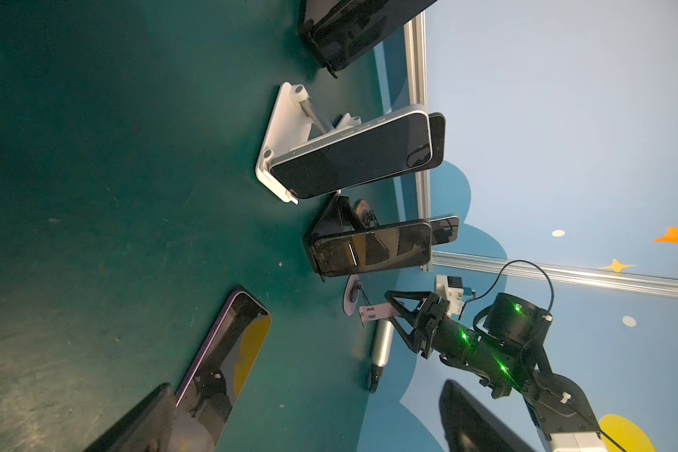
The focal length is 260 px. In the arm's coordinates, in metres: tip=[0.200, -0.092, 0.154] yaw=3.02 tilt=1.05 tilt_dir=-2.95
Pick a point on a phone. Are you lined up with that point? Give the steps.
Phone: at (213, 382)
Going straight down, the gripper lands at: (109, 305)
Error right in the picture ≈ 0.068 m
Error up in the picture ≈ -0.095 m
Picture right, in the arm's axes = (cos(yaw), sin(yaw)) = (cos(3.02), sin(3.02)) = (-0.993, 0.121)
Picture up, in the arm's axes = (-sin(yaw), cos(yaw)) = (-0.121, -0.993)
Move = error right × picture right + error up × picture up = 0.068 × (-0.993, 0.121) + (-0.095) × (-0.121, -0.993) = (-0.056, 0.103) m
New position = tip + move = (0.200, -0.092) + (-0.056, 0.103) = (0.144, 0.011) m
Length of the move = √((-0.056)² + 0.103²) = 0.117 m
Lined up (within 0.02 m)? 0.117 ≥ 0.02, so no
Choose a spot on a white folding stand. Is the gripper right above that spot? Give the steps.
White folding stand: at (294, 113)
Going straight down, the gripper lands at: (109, 305)
Error right in the picture ≈ 0.188 m
Error up in the picture ≈ 0.141 m
Picture right, in the arm's axes = (cos(yaw), sin(yaw)) = (cos(3.02), sin(3.02)) = (-0.993, 0.121)
Picture up, in the arm's axes = (-sin(yaw), cos(yaw)) = (-0.121, -0.993)
Move = error right × picture right + error up × picture up = 0.188 × (-0.993, 0.121) + 0.141 × (-0.121, -0.993) = (-0.204, -0.117) m
New position = tip + move = (0.200, -0.092) + (-0.204, -0.117) = (-0.004, -0.209) m
Length of the move = √((-0.204)² + (-0.117)²) = 0.235 m
Lined up (within 0.02 m)? 0.235 ≥ 0.02, so no
